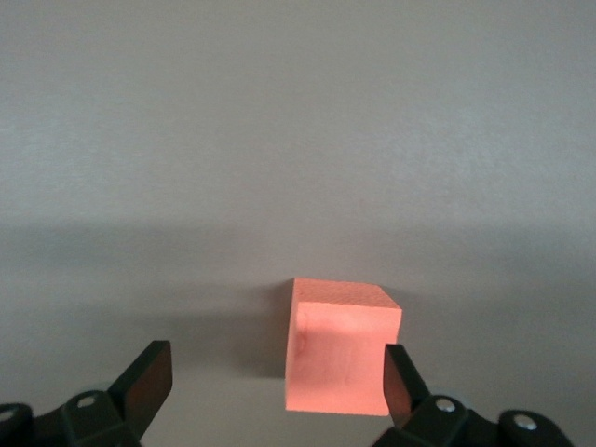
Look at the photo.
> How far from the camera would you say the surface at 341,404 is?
approximately 0.196 metres
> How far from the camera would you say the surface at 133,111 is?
approximately 0.236 metres
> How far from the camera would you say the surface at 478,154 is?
approximately 0.246 metres
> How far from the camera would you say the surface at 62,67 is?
approximately 0.232 metres
